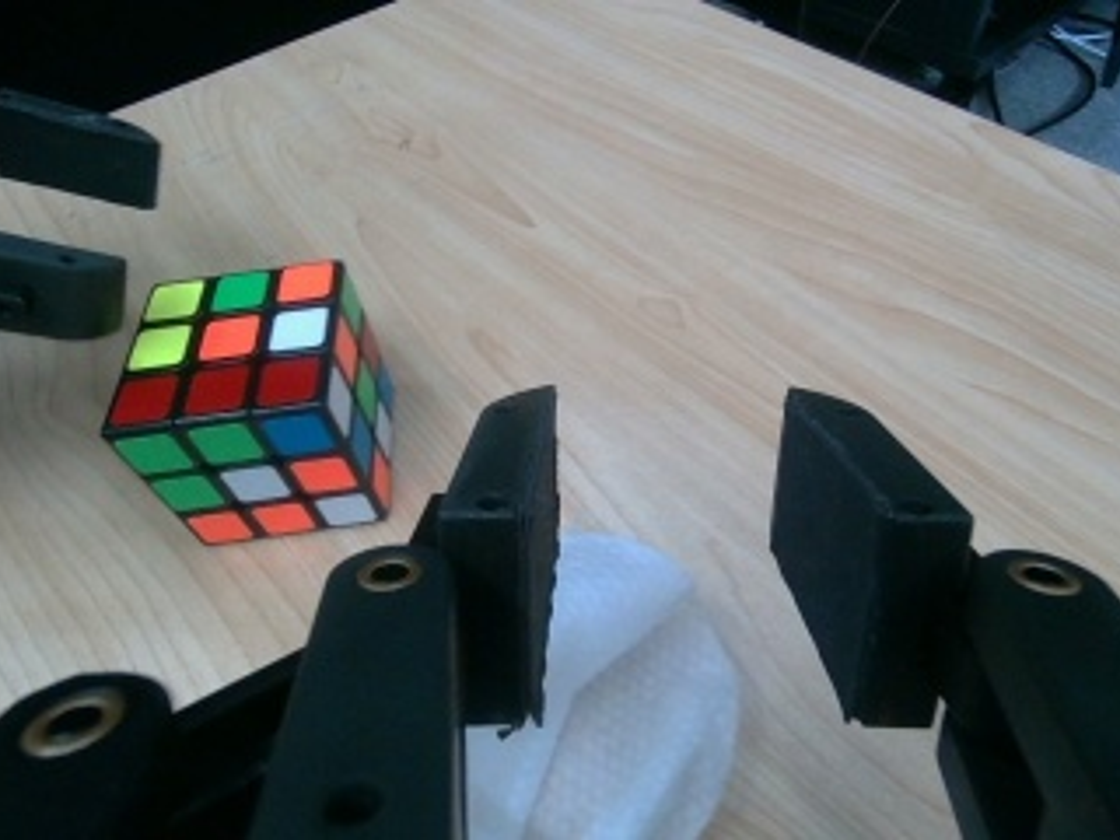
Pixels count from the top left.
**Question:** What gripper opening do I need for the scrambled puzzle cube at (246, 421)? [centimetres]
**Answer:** ~7.8 cm

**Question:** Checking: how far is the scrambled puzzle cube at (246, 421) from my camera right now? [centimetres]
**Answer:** ~18.5 cm

